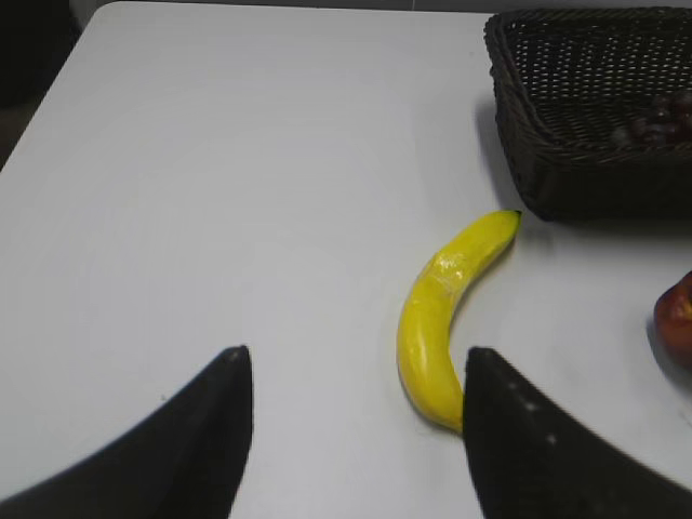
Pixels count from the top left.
Q: which is deeper pixel [336, 203] or the banana near [443, 314]
A: pixel [336, 203]
Q: Let me know the depth of pixel [162, 167].
A: 48 cm
Q: So how far away from us is pixel [61, 388] in this picture?
A: 35 cm
